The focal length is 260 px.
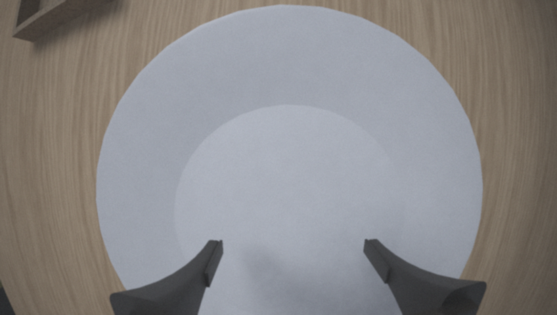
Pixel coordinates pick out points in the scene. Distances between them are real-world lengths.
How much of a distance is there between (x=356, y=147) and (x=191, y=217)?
4.45 inches

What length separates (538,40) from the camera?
13.2 centimetres

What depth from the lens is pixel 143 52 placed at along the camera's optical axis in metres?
0.149

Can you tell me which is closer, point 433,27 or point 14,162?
point 433,27

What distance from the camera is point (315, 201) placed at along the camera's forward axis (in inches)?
6.02

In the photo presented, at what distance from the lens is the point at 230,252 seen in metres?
0.160

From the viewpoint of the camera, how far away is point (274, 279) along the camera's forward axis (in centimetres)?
16.1

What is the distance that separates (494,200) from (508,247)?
0.195ft

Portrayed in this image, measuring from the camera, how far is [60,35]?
14.8cm

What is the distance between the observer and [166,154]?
0.488ft

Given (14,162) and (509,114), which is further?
(14,162)

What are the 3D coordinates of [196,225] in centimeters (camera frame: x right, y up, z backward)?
(-5.3, -4.4, -15.8)

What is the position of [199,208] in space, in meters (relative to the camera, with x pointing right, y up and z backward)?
(-0.050, -0.032, -0.156)

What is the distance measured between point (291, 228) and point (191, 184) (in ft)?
0.224

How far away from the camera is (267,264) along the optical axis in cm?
16.0

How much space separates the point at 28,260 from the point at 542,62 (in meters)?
0.577
